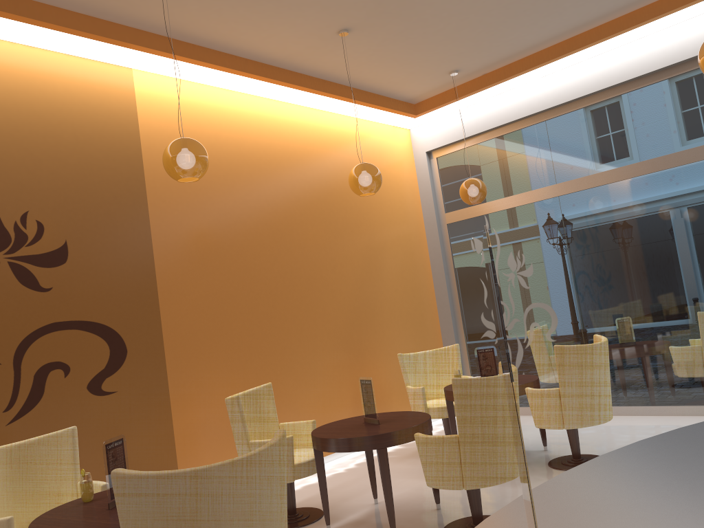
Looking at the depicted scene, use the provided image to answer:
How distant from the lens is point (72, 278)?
4.65m

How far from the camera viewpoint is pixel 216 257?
18.5ft

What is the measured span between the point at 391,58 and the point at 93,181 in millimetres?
3135

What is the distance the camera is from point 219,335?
5529mm

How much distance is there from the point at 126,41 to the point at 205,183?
1.40 m

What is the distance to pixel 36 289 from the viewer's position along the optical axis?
4.45 m

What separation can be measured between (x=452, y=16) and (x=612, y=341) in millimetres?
3806

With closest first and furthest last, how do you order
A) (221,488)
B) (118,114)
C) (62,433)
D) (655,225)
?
(221,488), (62,433), (118,114), (655,225)

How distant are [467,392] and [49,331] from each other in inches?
120

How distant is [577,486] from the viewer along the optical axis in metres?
1.08

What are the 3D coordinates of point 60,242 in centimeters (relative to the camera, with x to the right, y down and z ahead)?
(-222, -16, 463)

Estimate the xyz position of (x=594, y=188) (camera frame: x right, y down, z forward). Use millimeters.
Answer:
(2675, -838, 6729)

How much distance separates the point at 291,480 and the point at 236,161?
3.12 metres

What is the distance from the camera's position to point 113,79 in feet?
17.0

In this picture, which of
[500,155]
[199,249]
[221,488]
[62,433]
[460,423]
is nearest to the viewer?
[221,488]

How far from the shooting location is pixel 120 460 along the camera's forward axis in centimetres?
320

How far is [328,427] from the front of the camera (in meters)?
4.49

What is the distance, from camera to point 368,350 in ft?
22.8

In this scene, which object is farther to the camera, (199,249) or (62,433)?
(199,249)

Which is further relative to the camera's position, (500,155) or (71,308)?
(500,155)

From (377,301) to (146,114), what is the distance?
3313 millimetres

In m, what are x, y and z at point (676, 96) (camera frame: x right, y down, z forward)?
(3.27, -1.69, 6.15)
